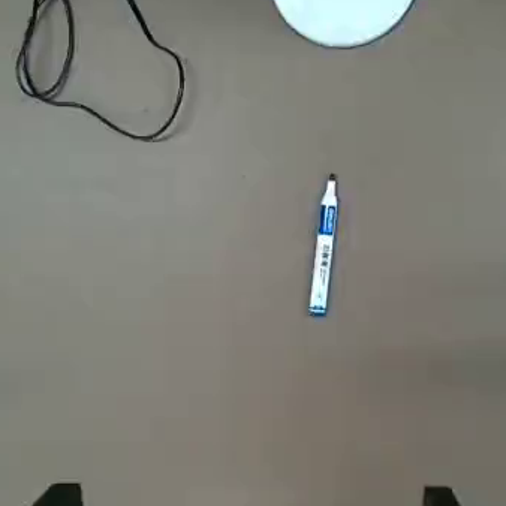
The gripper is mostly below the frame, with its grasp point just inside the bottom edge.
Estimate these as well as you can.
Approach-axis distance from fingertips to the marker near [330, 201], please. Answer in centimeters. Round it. 41 cm along the approach axis.
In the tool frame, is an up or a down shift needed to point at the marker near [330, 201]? Move up.
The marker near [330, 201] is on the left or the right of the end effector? From what I can see, right.
